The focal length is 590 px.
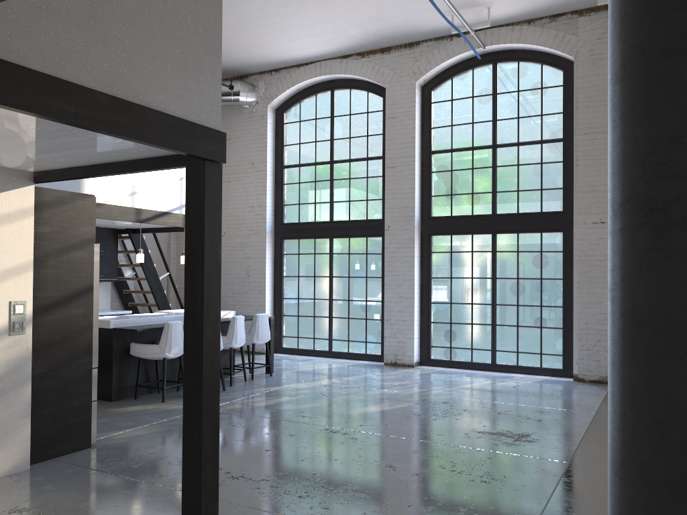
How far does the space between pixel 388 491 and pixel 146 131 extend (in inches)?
112

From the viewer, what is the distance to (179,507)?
3823 millimetres

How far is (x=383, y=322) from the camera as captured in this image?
10393mm

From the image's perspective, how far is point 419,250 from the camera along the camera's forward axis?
33.0 ft

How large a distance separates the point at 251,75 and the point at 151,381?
6.67 meters

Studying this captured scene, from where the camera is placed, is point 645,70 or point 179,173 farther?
point 179,173

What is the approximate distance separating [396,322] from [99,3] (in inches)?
303

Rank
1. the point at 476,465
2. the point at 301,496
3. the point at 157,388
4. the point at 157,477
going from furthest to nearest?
the point at 157,388 → the point at 476,465 → the point at 157,477 → the point at 301,496

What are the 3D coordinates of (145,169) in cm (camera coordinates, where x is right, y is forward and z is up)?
(-133, 401, 65)

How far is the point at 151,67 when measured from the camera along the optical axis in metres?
3.23

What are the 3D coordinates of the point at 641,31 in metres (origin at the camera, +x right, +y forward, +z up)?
(0.75, 1.50, 0.59)

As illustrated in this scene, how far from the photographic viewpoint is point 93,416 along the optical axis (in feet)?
17.0

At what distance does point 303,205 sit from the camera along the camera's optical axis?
1131 centimetres

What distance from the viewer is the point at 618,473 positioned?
5.16ft

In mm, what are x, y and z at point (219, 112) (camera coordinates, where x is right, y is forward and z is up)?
(-774, 3721, 962)

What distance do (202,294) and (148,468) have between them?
1851mm

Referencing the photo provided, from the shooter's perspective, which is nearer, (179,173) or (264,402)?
(264,402)

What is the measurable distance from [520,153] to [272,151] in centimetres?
469

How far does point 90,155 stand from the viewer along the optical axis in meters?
3.95

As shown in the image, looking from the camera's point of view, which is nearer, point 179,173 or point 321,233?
point 179,173

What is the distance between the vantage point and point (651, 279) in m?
1.46

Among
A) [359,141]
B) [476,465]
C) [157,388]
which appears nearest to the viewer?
[476,465]

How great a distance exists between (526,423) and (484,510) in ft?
8.17
